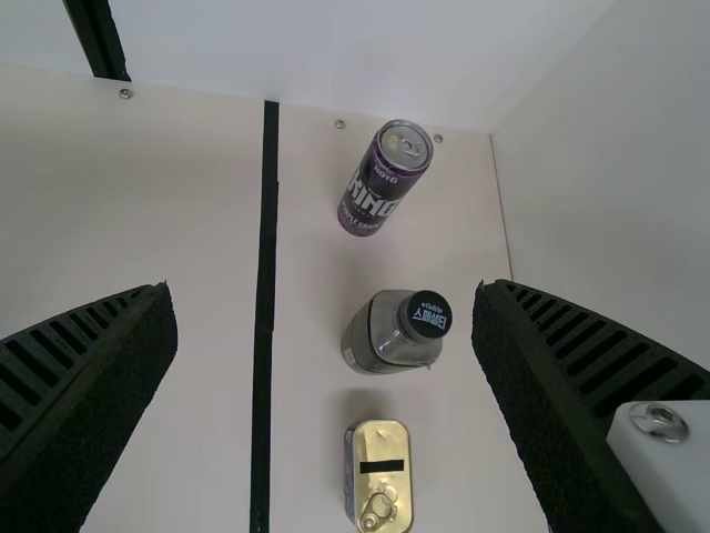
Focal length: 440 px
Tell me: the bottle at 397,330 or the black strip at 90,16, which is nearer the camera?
Looks like the bottle.
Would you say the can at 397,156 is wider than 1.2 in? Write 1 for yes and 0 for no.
1
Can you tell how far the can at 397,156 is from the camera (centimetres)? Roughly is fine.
The depth is 39 cm.
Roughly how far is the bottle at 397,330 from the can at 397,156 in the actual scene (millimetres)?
Straight line: 157 mm.
